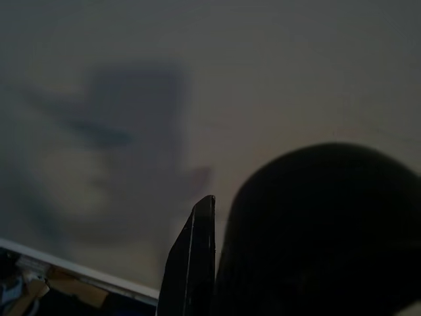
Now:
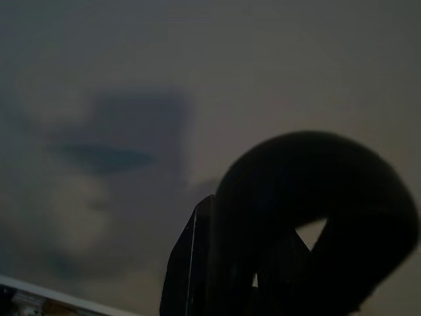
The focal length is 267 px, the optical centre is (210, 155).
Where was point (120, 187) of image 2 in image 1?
[140, 142]
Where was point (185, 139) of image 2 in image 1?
[225, 85]
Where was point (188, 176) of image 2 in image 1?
[220, 131]
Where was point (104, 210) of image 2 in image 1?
[120, 167]
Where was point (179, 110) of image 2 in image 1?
[225, 47]
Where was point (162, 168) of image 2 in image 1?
[192, 120]
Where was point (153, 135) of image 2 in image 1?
[188, 79]
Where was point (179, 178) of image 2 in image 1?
[209, 133]
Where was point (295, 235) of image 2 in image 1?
on the gripper
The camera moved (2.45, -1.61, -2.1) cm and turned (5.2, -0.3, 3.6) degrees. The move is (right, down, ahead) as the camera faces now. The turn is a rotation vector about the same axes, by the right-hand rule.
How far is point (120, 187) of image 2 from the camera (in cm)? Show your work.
Match in image 1: (140, 142)
Lens distortion: small
With the camera's turn undone = (140, 142) rotated by (-5.2, 0.3, -3.6) degrees = (142, 171)
Disparity in x = 142 - 120 = 22 px
Pixels from centre = 142 - 210 = -68 px
Depth = (focal length * move right - pixels from centre * move ahead) / disparity = (267 * 2.45 - (-68) * (-2.1)) / 22 = (654.15 - 142.8) / 22 = 511.35 / 22 = 23.2 cm
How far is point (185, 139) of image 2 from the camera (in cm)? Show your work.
Match in image 1: (225, 85)
Lens distortion: small
With the camera's turn undone = (225, 85) rotated by (-5.2, 0.3, -3.6) degrees = (223, 110)
Disparity in x = 223 - 185 = 38 px
Pixels from centre = 223 - 210 = 13 px
Depth = (focal length * move right - pixels from centre * move ahead) / disparity = (267 * 2.45 - 13 * (-2.1)) / 38 = (654.15 - (-27.3)) / 38 = 681.45 / 38 = 17.9 cm
